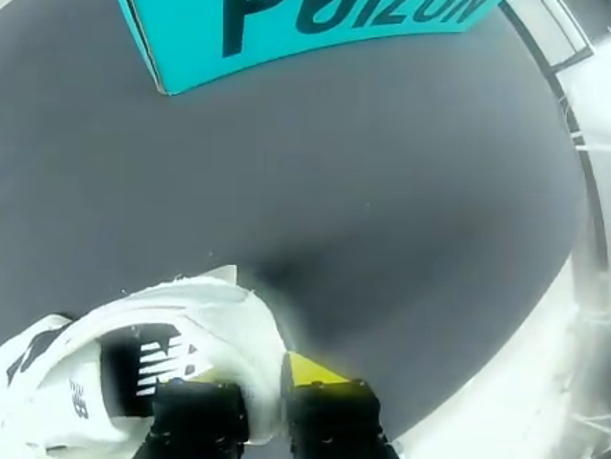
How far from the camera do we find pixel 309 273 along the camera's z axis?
216 millimetres

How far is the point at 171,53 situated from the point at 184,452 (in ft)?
0.668

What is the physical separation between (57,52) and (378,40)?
1.070 feet

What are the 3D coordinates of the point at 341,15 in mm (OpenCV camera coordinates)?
(34, -173, 190)

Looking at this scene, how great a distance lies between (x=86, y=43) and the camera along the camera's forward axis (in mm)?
177

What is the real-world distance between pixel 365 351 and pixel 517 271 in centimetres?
22.4

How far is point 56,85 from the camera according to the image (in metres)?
0.169

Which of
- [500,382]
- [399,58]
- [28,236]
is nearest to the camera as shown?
[28,236]

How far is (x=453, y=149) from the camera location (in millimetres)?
263

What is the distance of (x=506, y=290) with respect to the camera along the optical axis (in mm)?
276

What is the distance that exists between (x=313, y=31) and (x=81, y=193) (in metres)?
0.224

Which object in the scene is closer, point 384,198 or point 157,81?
point 157,81

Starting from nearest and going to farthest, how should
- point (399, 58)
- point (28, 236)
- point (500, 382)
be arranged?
1. point (28, 236)
2. point (399, 58)
3. point (500, 382)

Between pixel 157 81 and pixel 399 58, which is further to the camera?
pixel 399 58

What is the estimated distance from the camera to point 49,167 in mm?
167

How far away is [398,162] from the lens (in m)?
0.243

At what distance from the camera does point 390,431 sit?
22.8cm

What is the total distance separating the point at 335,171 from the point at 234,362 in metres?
0.171

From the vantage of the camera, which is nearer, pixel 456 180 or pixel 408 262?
pixel 408 262

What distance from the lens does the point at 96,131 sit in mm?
180

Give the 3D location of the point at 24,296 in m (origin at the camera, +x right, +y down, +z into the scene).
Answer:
(-0.231, 0.052, 0.153)

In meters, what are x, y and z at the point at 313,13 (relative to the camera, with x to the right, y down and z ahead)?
(0.011, -0.160, 0.174)

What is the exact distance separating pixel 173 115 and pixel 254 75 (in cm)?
7.3
